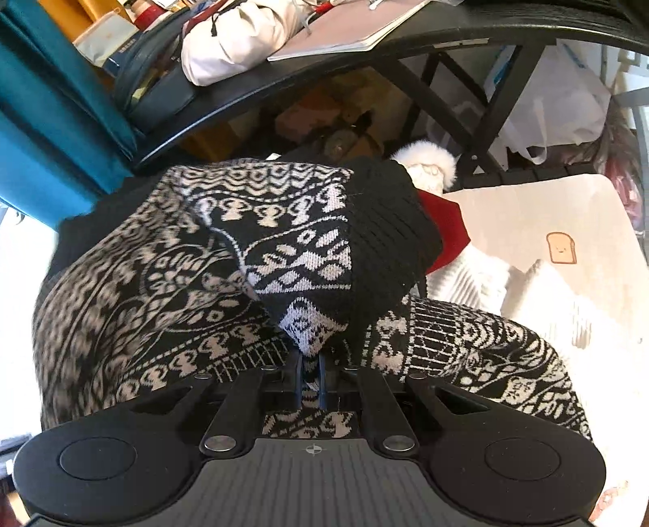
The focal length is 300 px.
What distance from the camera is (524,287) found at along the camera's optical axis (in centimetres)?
24.4

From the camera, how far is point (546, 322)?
221 mm

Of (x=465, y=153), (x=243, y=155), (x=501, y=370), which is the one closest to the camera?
(x=501, y=370)

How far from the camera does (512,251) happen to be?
0.296 metres

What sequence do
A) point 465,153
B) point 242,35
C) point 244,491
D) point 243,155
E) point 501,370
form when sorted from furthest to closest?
1. point 243,155
2. point 465,153
3. point 242,35
4. point 501,370
5. point 244,491

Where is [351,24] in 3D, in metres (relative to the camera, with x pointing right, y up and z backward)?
(0.051, 0.305, -0.265)

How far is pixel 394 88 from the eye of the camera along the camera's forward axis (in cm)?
69.5

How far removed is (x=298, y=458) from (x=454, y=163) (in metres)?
0.381

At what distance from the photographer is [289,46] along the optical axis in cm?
31.4

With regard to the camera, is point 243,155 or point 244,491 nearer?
point 244,491

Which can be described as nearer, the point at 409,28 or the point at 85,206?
the point at 409,28

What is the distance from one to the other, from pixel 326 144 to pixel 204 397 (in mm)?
679

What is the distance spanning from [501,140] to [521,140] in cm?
4.7

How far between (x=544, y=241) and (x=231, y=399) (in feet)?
1.226

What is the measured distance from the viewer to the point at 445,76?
63.4 cm

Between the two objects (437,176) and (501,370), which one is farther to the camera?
(437,176)

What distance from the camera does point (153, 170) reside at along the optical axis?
1.569 feet

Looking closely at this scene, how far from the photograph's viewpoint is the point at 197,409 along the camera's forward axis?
71 millimetres

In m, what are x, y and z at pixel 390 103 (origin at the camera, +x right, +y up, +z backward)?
(0.226, 0.485, -0.715)

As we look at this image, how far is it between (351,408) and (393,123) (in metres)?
0.861

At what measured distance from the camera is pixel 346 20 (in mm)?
278

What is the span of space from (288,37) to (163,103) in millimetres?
258

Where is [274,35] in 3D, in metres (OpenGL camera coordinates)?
(-0.043, 0.318, -0.298)
